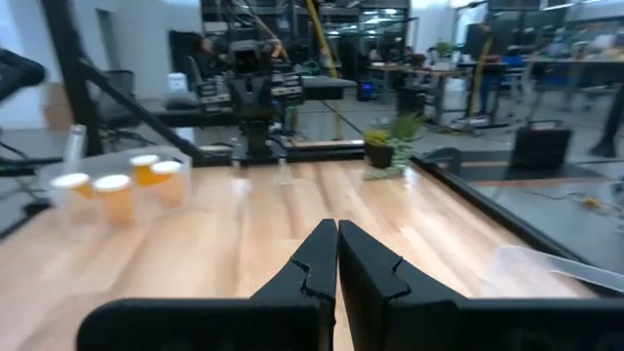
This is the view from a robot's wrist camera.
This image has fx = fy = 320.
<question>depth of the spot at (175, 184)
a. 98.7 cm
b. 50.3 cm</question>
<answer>b</answer>
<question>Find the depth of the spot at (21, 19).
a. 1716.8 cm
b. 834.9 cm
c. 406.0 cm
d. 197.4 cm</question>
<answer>c</answer>
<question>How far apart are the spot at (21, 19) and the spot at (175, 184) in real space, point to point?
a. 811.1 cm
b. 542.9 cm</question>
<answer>b</answer>
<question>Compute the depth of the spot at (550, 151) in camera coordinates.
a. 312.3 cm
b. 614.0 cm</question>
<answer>a</answer>
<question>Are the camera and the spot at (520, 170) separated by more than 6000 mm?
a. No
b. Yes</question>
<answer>a</answer>
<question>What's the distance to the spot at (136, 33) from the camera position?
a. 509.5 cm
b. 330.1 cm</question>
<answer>a</answer>
